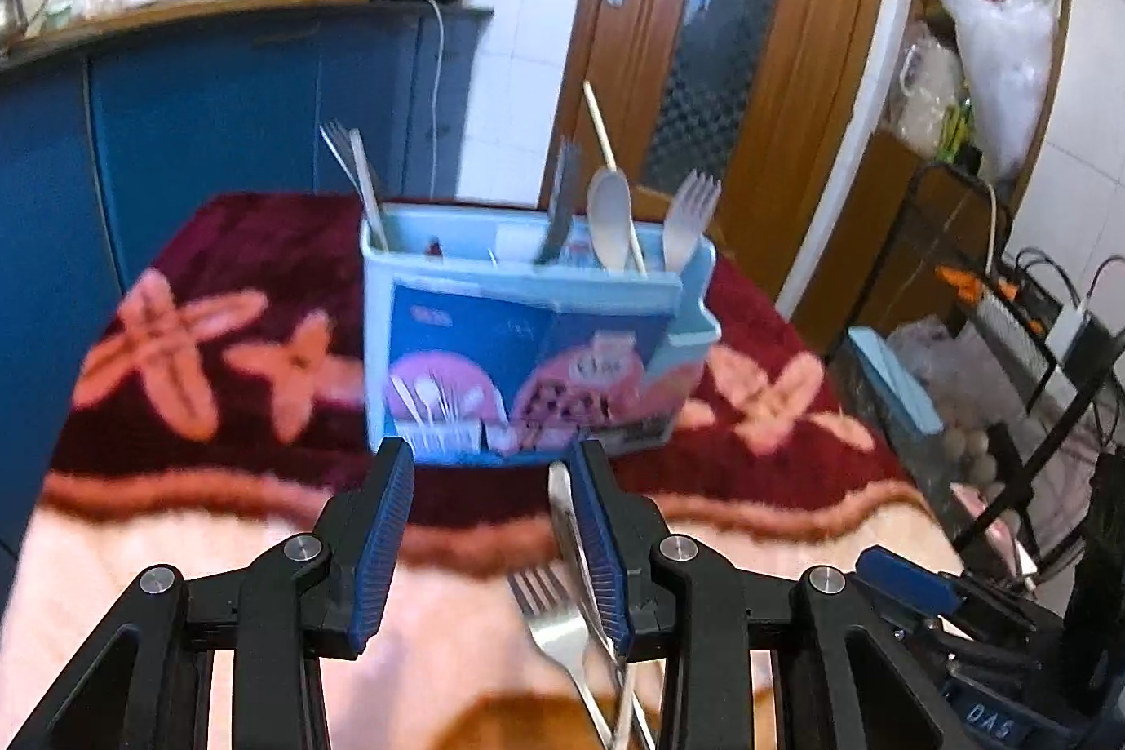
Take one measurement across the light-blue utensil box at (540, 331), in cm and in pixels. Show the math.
Physical size ~ 13.4 cm
Edge pixels: (540, 213), (540, 462)
Apparent size = 462 - 213 = 249 px
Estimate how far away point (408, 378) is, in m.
0.222
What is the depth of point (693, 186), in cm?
26.7
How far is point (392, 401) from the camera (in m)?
0.232
